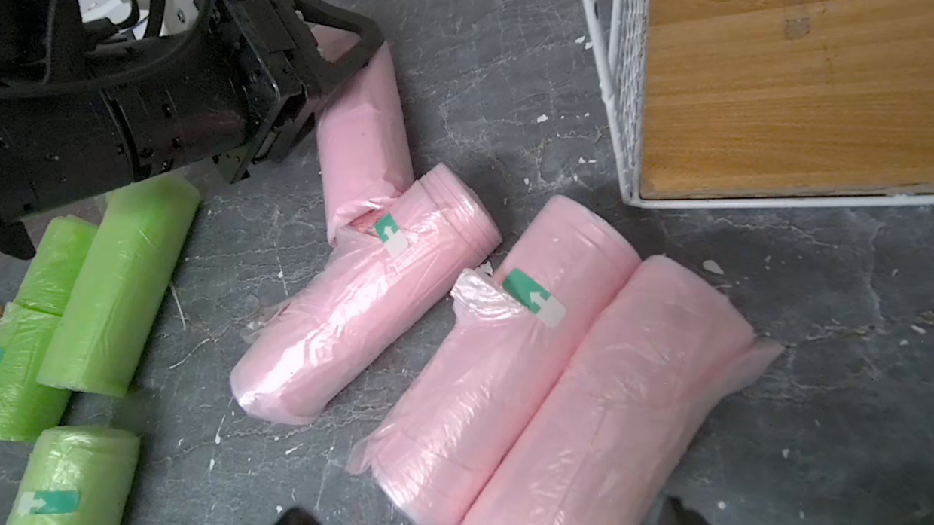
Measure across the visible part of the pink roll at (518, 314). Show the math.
Real size ≈ 13.0 cm
Opposite edges: (391, 498), (590, 211)
Apparent size = √((590 - 391)² + (498 - 211)²) = 349 px
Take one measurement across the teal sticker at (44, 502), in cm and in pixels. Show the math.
Real size ≈ 3.1 cm
Opposite edges: (16, 503), (78, 501)
Apparent size = √((78 - 16)² + (503 - 501)²) = 62 px
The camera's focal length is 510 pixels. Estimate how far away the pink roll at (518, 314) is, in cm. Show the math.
Depth = focal length × real size / apparent size = 510 × 13.0 / 349 = 19.0 cm
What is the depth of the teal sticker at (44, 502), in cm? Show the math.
Depth = focal length × real size / apparent size = 510 × 3.1 / 62 = 25.5 cm
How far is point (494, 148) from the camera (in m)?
0.293
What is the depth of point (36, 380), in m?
0.314
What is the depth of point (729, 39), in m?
0.254
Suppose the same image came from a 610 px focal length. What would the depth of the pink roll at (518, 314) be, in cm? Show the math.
Depth = focal length × real size / apparent size = 610 × 13.0 / 349 = 22.7 cm
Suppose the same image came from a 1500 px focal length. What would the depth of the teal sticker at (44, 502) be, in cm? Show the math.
Depth = focal length × real size / apparent size = 1500 × 3.1 / 62 = 75.0 cm
